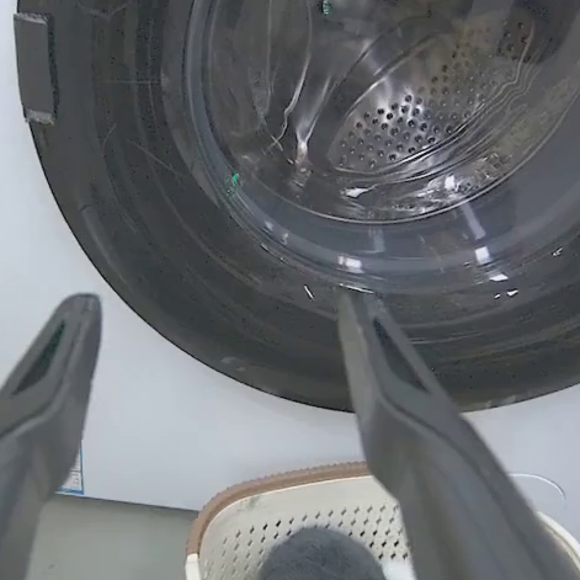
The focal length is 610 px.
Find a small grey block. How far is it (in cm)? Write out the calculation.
Position in the image: (36, 83)
Endpoints: (31, 13), (40, 124)
Apparent span = √((40 - 31)² + (124 - 13)²) = 111 px
True span ≈ 6.3 cm
Depth = focal length · true span / apparent span = 610 · 6.3 / 111 = 34.6 cm
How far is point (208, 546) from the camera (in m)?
0.479
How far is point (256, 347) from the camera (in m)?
0.455
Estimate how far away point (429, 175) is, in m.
0.463
